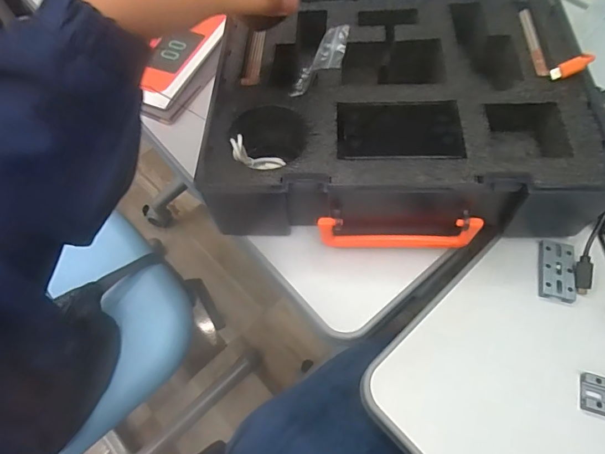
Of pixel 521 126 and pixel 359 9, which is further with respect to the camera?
pixel 359 9

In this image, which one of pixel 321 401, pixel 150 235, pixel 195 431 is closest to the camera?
pixel 321 401

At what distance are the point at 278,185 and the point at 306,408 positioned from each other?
0.267m

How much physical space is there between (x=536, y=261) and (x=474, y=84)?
0.499 ft

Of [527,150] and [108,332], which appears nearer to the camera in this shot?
[527,150]

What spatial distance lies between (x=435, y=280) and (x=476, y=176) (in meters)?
0.089

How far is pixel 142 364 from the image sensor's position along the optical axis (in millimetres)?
585

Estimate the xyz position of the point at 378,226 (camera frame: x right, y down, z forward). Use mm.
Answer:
(60, 0, 337)

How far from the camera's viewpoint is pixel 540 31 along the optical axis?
1.214 feet

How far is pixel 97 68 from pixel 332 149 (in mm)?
164

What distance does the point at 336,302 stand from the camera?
1.093 ft

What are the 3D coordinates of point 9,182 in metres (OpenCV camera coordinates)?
(-0.160, -0.024, 0.232)

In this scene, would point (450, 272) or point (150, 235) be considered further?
point (150, 235)

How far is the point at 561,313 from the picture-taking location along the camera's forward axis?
0.321 meters

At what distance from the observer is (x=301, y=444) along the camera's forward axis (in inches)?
16.72

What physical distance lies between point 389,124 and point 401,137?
1.5 centimetres

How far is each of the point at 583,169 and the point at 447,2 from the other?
210 mm

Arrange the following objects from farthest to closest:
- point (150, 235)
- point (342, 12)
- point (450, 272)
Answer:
point (150, 235), point (342, 12), point (450, 272)

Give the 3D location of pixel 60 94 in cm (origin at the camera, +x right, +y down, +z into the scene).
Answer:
(-13.3, -7.3, 23.3)

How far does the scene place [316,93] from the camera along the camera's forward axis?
13.77 inches

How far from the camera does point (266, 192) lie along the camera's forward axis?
0.306 metres

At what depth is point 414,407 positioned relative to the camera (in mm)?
302

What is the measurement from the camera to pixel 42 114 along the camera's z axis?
9.16 inches
